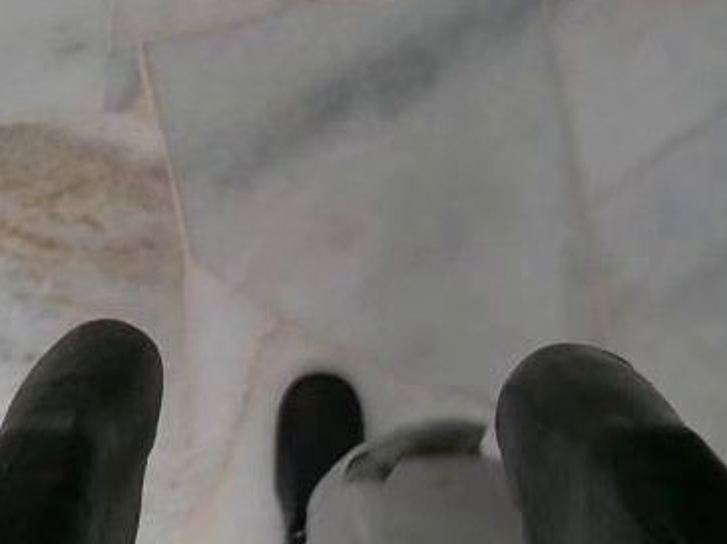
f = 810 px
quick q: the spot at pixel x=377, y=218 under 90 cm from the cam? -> Yes
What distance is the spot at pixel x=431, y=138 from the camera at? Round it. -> About 66 cm
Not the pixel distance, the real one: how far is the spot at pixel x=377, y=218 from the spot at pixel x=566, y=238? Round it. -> About 15 cm
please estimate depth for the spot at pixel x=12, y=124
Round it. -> About 62 cm
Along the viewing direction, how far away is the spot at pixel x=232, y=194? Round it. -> About 64 cm
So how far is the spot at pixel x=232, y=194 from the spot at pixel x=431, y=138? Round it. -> About 16 cm
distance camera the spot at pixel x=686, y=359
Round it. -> About 69 cm
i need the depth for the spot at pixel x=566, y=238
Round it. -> About 68 cm
